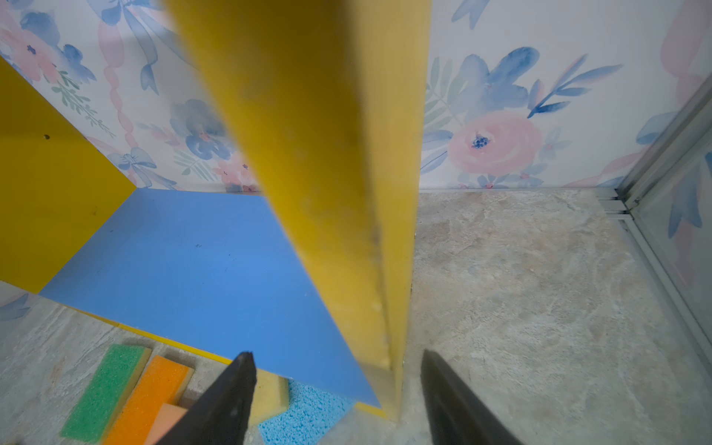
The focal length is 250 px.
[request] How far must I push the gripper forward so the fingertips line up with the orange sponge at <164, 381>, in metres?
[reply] ~0.174 m
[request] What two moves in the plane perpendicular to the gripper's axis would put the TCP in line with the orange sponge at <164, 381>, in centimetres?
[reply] left: 25.4 cm and down: 27.8 cm
